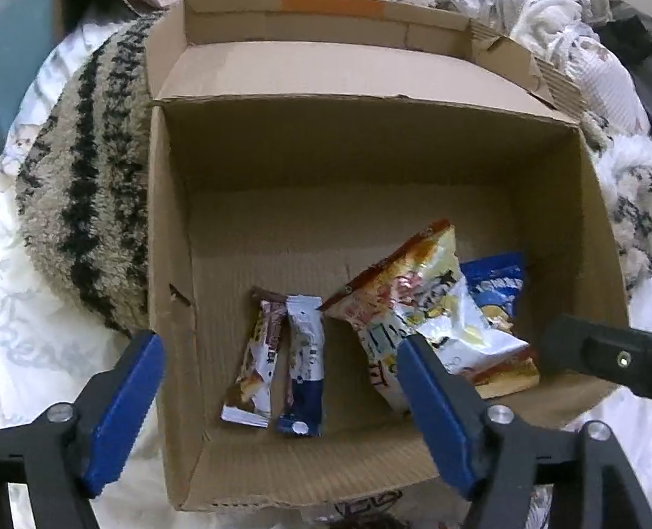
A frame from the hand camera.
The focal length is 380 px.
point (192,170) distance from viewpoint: 0.215 metres
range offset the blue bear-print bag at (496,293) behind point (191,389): 0.048 metres
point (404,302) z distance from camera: 0.199 metres
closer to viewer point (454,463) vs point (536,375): point (454,463)
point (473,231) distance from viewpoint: 0.292 metres
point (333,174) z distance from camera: 0.255 metres
